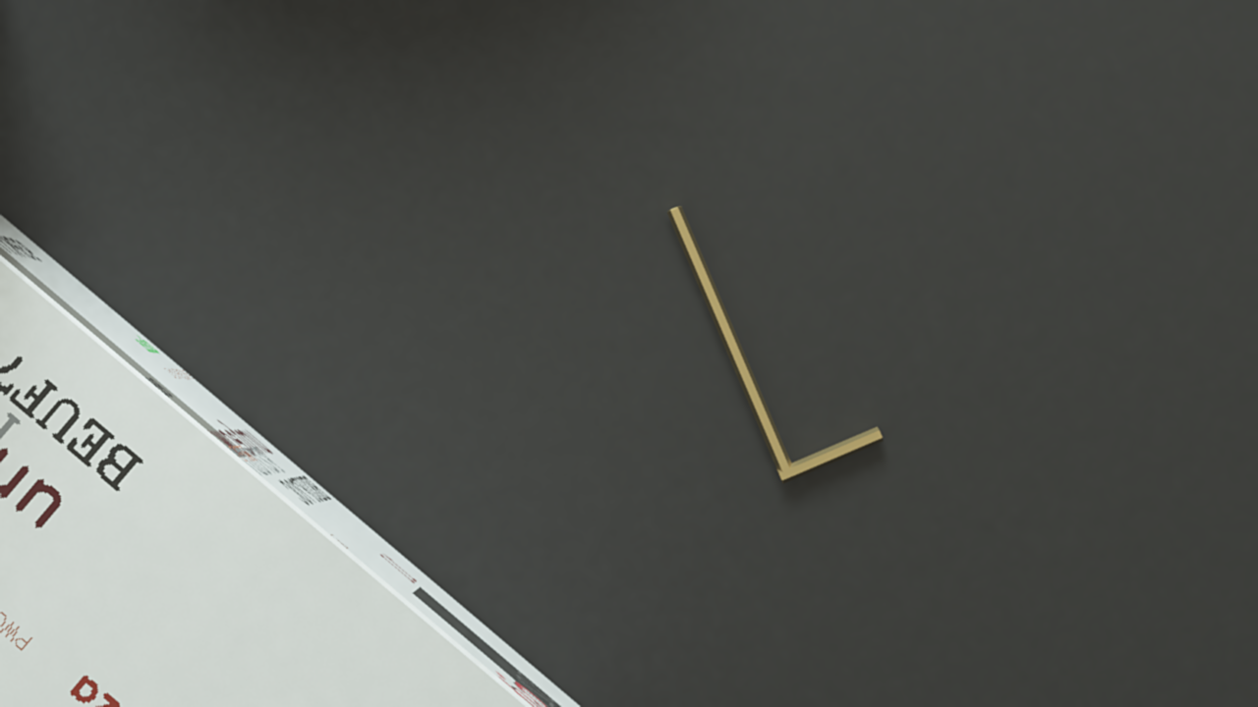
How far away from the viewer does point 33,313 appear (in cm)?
60.1

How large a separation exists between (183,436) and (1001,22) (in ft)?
0.699

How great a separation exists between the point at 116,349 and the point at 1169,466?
0.785 feet

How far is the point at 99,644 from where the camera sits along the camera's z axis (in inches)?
23.60

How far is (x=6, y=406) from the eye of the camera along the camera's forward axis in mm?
600

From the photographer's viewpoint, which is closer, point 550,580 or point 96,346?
point 96,346

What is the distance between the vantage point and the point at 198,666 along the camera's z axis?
23.60 inches

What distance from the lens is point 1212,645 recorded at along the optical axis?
67.5 cm

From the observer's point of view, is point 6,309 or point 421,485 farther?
point 421,485

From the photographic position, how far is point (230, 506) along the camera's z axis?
1.969 feet

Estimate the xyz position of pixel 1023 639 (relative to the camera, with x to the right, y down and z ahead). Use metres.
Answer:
(0.090, 0.065, 0.675)

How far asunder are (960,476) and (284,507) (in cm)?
16.4

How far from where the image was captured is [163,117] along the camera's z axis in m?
0.678

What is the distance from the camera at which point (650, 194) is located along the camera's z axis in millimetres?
677

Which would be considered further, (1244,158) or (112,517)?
(1244,158)

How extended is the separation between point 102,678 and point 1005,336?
218 millimetres

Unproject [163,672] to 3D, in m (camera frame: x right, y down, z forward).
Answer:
(-0.094, 0.064, 0.599)

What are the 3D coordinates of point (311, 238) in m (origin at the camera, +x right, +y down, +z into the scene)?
(-0.072, -0.026, 0.677)

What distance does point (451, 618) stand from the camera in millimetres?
634

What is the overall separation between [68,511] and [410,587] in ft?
0.244
